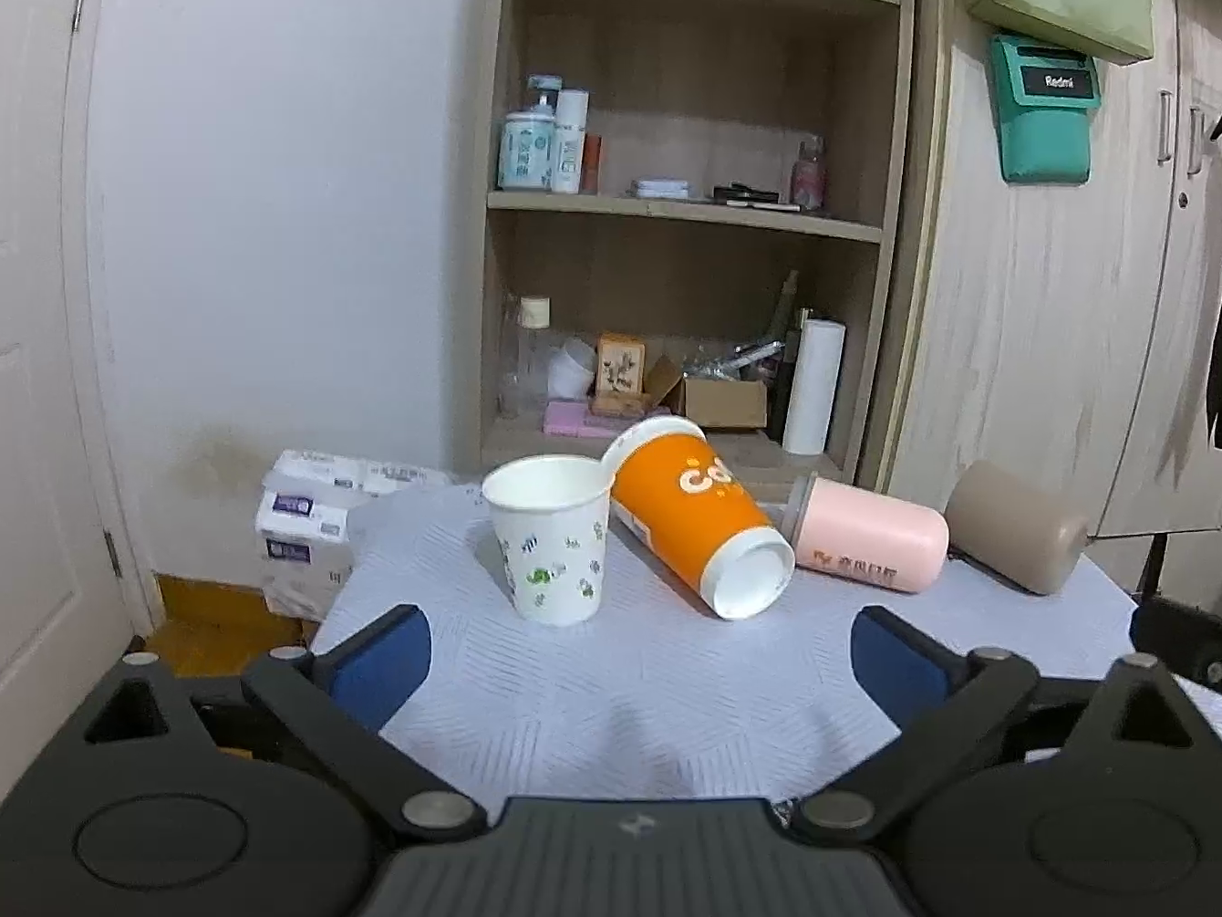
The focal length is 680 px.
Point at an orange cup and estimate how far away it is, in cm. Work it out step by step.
Position in the image: (678, 497)
Edge pixels: (626, 431), (764, 609)
Apparent span = √((764 − 626)² + (609 − 431)²) = 225 px
Real span ≈ 15.3 cm
Distance from the camera = focal length × real span / apparent span = 680 × 15.3 / 225 = 46.2 cm
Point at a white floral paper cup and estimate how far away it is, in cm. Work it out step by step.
Position in the image: (556, 588)
Edge pixels: (547, 455), (547, 624)
Apparent span = 624 − 455 = 169 px
Real span ≈ 10.0 cm
Distance from the camera = focal length × real span / apparent span = 680 × 10.0 / 169 = 40.2 cm
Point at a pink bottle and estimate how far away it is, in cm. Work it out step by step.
Position in the image: (844, 530)
Edge pixels: (851, 578), (877, 494)
Apparent span = √((877 − 851)² + (578 − 494)²) = 88 px
Real span ≈ 6.0 cm
Distance from the camera = focal length × real span / apparent span = 680 × 6.0 / 88 = 46.4 cm
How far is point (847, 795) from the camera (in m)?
0.061
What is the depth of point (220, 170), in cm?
96.1
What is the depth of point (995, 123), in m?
0.627
